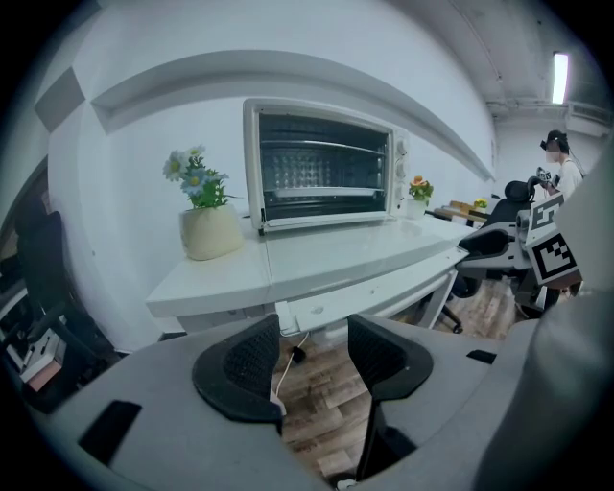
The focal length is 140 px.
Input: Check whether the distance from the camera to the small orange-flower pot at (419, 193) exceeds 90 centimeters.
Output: No.
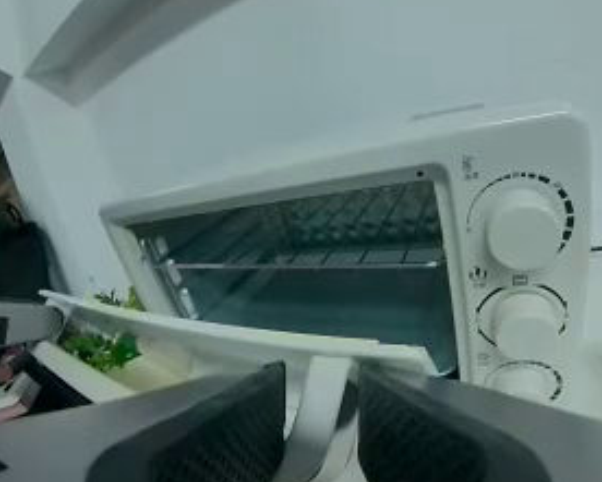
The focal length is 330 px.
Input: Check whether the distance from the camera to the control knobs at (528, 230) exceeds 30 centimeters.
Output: No.
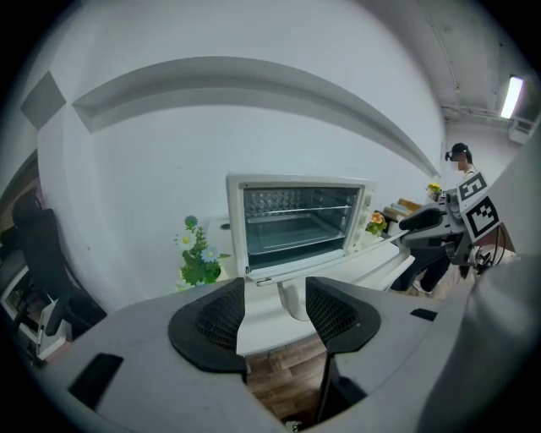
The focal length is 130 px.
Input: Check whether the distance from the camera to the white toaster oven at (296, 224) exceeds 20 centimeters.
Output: Yes.
